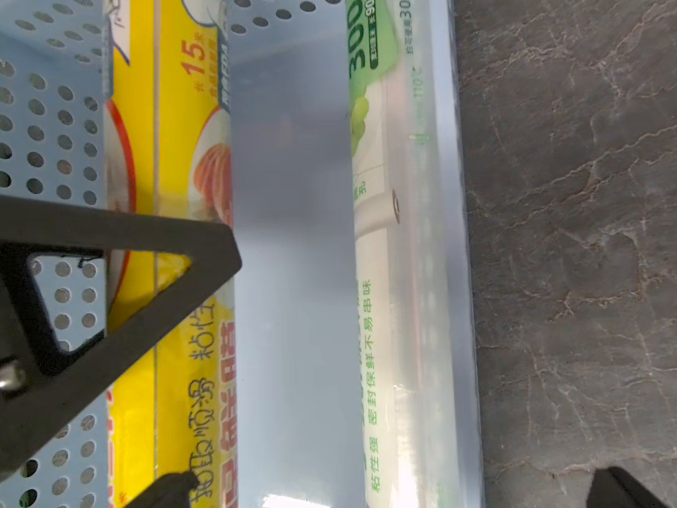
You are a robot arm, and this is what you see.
Estimate depth: the point at x=18, y=506. Round it. 23 cm
depth from camera for the white-green roll @ x=388, y=296
Round it. 17 cm
Checking: how far is the point at x=585, y=296 from my camera right now? Round it. 17 cm
